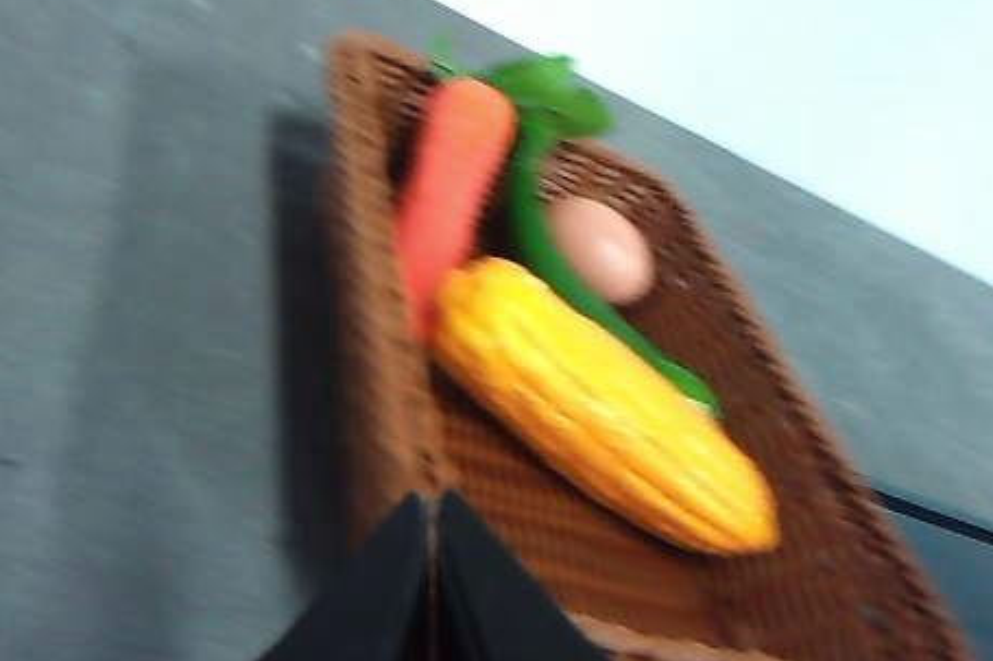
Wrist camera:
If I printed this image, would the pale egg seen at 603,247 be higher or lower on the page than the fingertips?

higher

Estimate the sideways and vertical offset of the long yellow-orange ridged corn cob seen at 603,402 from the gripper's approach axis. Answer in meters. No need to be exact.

right: 0.05, down: 0.08

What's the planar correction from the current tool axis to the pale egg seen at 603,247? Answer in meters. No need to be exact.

right: 0.07, down: 0.07

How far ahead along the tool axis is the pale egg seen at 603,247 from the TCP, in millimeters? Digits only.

308

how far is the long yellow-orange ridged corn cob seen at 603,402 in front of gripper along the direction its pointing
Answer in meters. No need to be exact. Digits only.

0.18

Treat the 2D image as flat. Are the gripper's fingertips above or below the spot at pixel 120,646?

above

